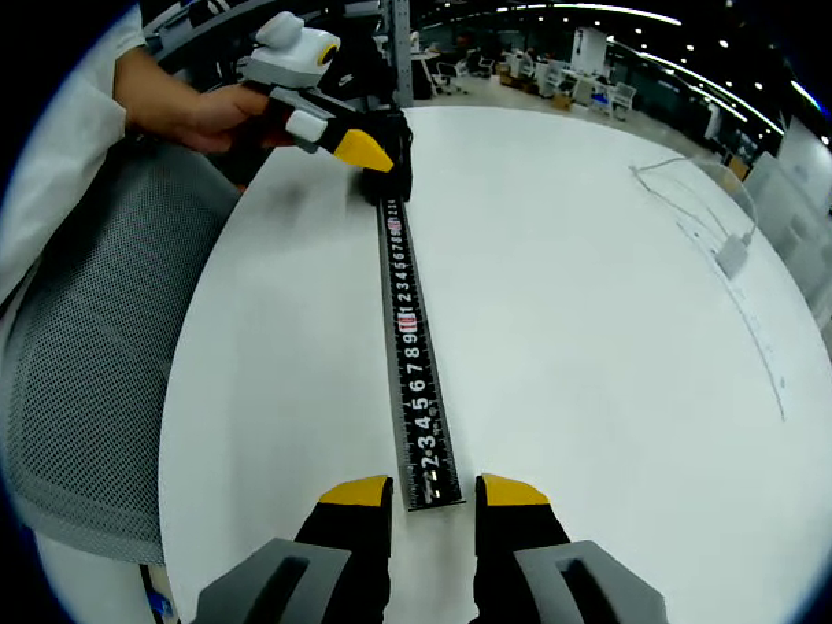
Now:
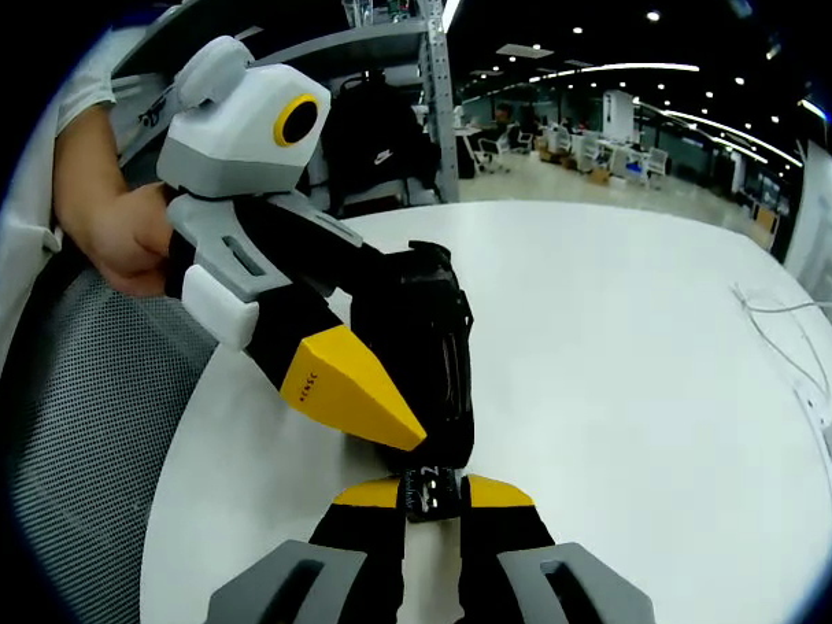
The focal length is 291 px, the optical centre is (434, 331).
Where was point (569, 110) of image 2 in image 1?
[536, 41]
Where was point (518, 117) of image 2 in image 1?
[481, 43]
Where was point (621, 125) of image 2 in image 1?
[591, 59]
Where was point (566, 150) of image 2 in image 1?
[529, 76]
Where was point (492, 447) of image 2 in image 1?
[426, 195]
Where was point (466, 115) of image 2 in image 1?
[425, 41]
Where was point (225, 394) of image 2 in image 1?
[255, 213]
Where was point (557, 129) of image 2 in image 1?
[520, 56]
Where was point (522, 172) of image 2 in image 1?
[481, 94]
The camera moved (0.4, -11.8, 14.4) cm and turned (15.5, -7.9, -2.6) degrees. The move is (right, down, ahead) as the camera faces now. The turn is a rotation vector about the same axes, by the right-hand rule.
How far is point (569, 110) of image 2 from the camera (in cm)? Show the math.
Match in image 1: (536, 41)
Lens distortion: too large to triangulate
Estimated depth ≈ 373.0 cm
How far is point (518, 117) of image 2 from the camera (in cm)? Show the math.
Match in image 1: (481, 43)
Lens distortion: too large to triangulate
Estimated depth ≈ 406.1 cm
